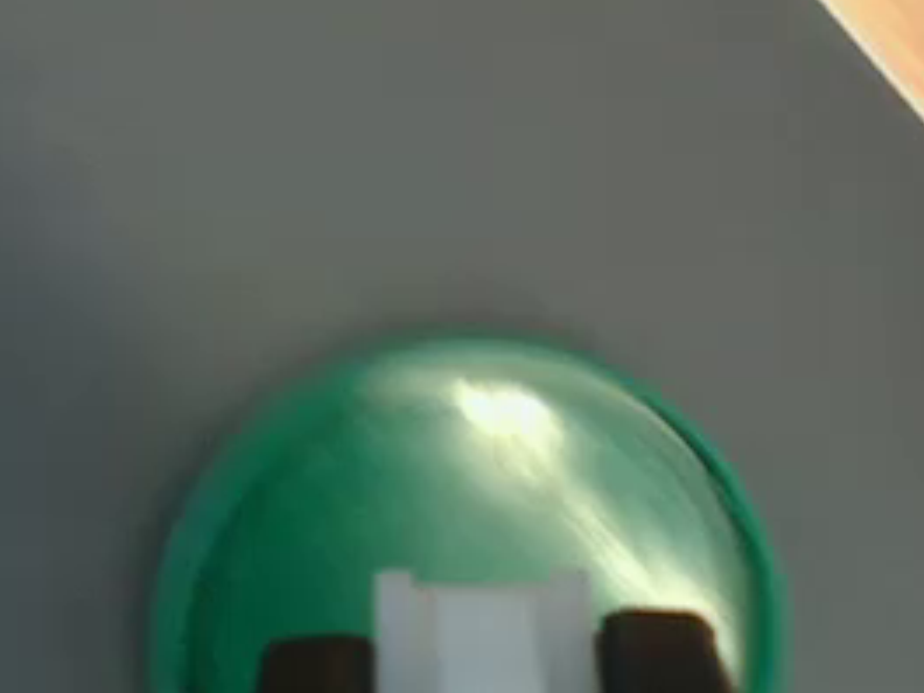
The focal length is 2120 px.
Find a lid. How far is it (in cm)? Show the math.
Position in the image: (316, 540)
Endpoints: (156, 605), (744, 495)
Size in pixels = √((744 - 156)² + (605 - 495)²) = 598 px
Physical size ≈ 8.4 cm
Depth = focal length × physical size / size in pixels = 2120 × 8.4 / 598 = 29.8 cm
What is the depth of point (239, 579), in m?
0.29
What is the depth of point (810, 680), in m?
0.31
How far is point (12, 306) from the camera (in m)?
0.29
